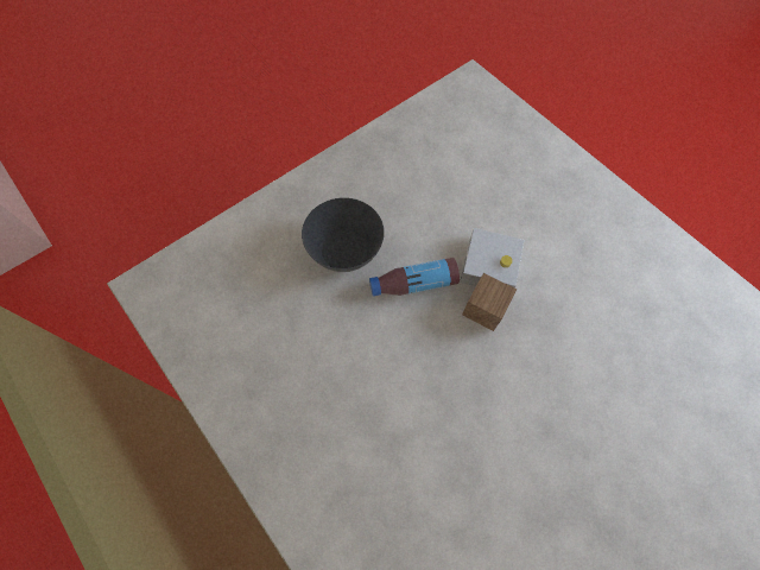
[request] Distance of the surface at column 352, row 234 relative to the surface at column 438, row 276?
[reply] 7 in
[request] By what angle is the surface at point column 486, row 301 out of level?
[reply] 0°
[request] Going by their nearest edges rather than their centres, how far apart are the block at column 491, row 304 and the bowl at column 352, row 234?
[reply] 6 in
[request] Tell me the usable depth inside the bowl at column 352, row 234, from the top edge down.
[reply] 2 in
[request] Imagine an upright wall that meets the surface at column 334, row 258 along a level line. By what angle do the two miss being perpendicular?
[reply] 1°
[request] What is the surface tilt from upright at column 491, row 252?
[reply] 90°
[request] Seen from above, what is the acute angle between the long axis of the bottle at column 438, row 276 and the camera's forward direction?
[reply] 76°
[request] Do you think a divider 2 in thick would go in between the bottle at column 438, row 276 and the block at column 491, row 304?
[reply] no
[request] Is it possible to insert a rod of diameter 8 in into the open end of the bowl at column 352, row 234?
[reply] no
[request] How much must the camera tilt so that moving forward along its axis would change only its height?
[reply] 25°
